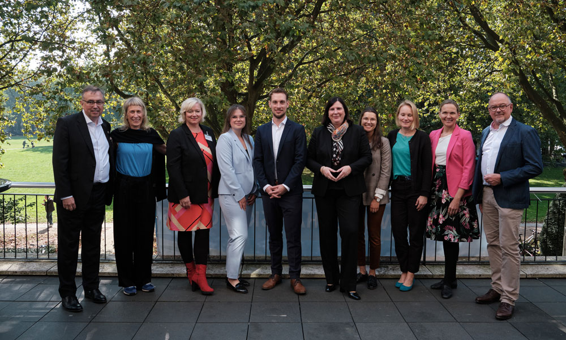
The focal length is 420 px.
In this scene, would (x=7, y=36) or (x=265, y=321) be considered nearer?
(x=265, y=321)

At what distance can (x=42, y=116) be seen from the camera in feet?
36.1

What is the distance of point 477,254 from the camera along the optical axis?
22.1 ft

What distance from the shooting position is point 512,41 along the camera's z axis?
30.5ft

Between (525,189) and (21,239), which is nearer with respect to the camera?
(525,189)

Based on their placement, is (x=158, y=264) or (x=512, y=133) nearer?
(x=512, y=133)

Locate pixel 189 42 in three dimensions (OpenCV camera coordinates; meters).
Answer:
(-1.57, -2.14, 7.02)

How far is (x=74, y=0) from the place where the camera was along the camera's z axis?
843 cm

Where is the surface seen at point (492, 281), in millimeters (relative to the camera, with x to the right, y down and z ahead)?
(2214, 1183, 4434)

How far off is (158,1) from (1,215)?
29.8 ft

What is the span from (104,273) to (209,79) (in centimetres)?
396

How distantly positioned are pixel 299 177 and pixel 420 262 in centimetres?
219

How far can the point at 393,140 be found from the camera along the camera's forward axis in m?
4.67

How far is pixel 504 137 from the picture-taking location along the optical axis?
13.5 feet

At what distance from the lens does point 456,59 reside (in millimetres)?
11188

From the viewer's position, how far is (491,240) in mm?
4371

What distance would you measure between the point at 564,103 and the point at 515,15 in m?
8.92

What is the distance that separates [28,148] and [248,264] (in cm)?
6142

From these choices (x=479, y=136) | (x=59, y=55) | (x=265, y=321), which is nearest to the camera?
(x=265, y=321)

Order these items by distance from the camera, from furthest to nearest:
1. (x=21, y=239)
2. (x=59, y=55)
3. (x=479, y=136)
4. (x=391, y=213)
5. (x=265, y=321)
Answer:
(x=479, y=136), (x=21, y=239), (x=59, y=55), (x=391, y=213), (x=265, y=321)

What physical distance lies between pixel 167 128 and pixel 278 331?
629 centimetres

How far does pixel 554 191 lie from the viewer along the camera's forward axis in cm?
534

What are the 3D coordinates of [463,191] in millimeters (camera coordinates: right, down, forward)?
(1873, 221, 4352)
